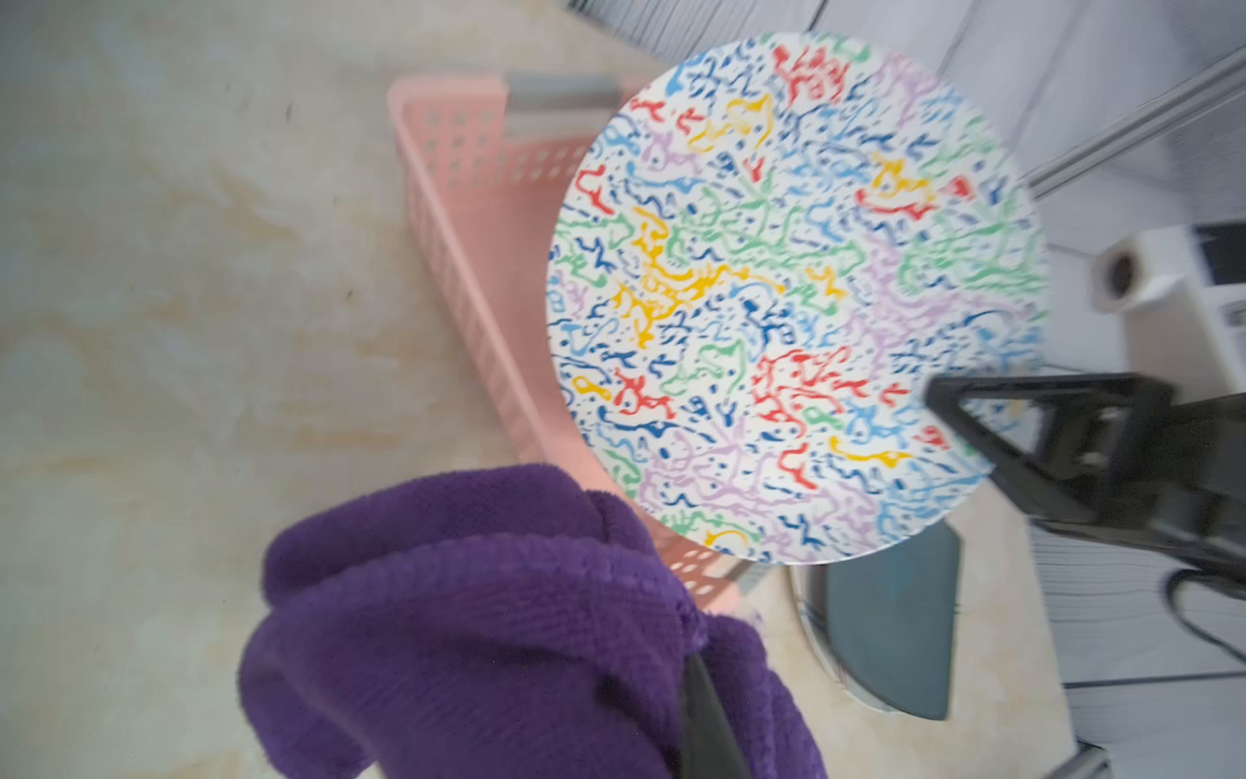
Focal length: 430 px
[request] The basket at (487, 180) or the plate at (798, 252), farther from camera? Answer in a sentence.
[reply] For the basket at (487, 180) versus the plate at (798, 252), the deeper object is the basket.
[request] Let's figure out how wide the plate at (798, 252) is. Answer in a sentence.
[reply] The real width of the plate at (798, 252) is roughly 7.9 in.
